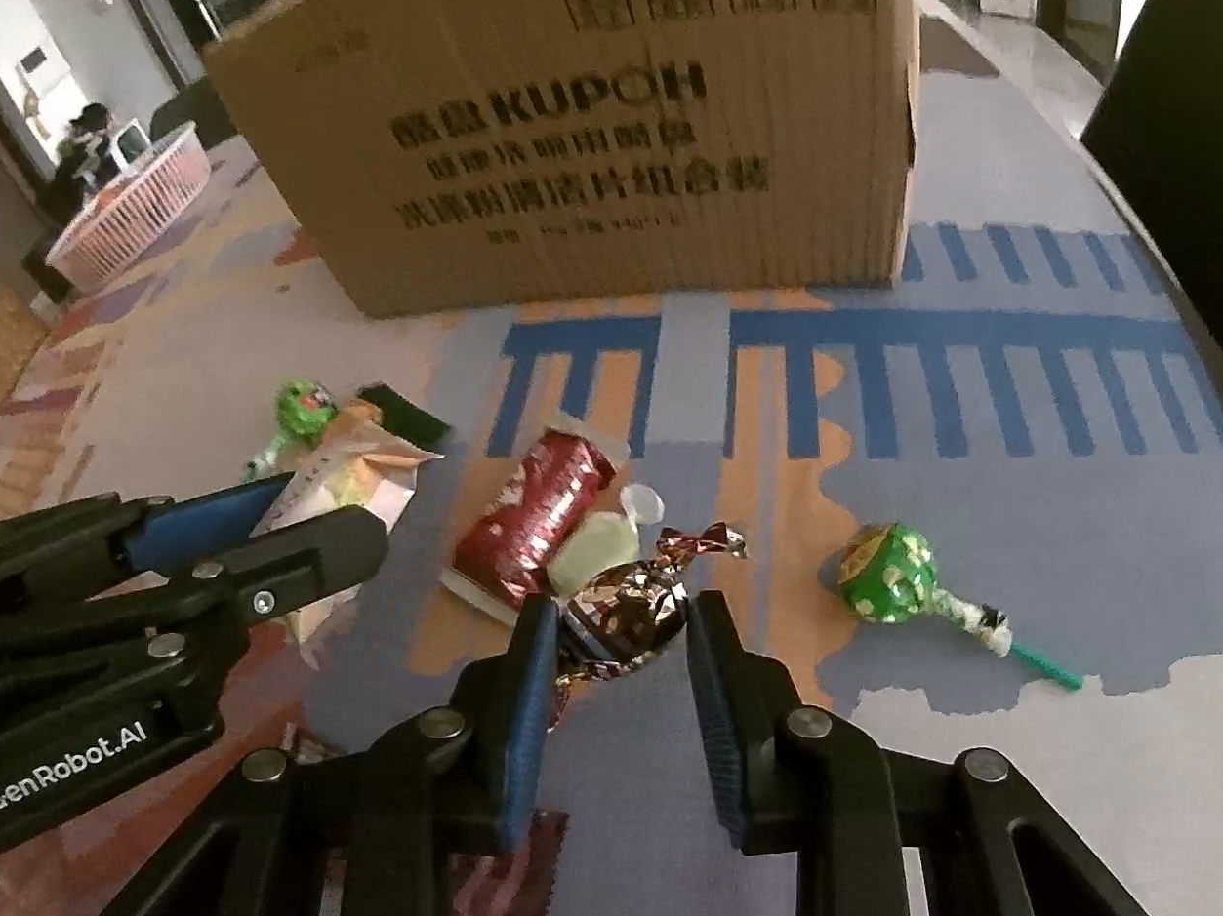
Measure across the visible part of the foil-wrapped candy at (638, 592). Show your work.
Real span ~ 1.7 cm
Endpoints: (616, 566), (674, 634)
Span in pixels = sqrt((674 - 616)**2 + (634 - 566)**2) = 89 px
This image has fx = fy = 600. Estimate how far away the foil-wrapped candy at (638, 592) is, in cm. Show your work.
Distance from the camera = focal length * real span / span in pixels = 600 * 1.7 / 89 = 11.5 cm
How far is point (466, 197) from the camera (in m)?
0.191
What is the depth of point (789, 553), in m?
0.156
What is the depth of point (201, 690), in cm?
7.2
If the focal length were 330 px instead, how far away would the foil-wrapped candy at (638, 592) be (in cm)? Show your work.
Distance from the camera = focal length * real span / span in pixels = 330 * 1.7 / 89 = 6.3 cm
